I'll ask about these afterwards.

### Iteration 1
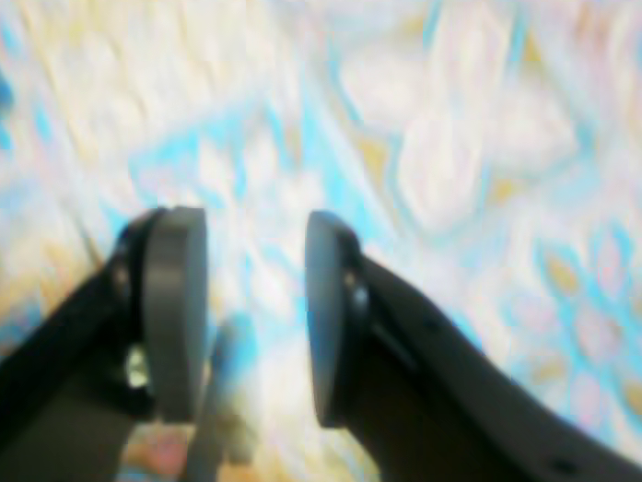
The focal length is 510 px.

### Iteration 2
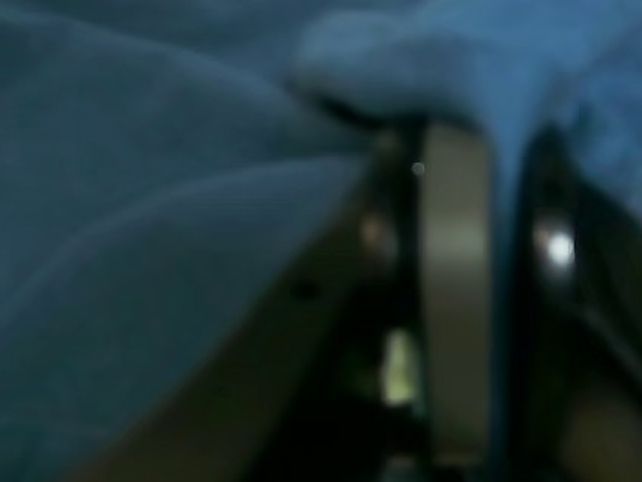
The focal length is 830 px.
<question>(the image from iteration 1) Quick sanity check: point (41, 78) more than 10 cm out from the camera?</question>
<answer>yes</answer>
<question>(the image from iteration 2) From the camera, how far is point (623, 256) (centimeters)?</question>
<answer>Somewhere near 8.4 cm.</answer>
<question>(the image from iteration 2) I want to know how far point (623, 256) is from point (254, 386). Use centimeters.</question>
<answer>They're about 4.0 cm apart.</answer>
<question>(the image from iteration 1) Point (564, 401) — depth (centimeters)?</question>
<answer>17.2 cm from the camera.</answer>
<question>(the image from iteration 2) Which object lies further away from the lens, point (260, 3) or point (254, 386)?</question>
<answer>Point (260, 3) is further.</answer>
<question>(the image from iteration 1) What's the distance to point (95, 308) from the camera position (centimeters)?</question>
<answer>Estimated at 7.7 cm.</answer>
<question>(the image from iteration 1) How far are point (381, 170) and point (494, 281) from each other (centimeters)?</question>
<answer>About 5.4 cm, straight-line.</answer>
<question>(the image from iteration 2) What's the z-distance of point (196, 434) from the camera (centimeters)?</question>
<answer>The camera is 7.0 cm from point (196, 434).</answer>
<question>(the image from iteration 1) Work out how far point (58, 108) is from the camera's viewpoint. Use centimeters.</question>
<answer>It's 17.9 cm away.</answer>
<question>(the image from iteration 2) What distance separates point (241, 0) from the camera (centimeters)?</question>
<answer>Point (241, 0) sits about 27.2 cm away.</answer>
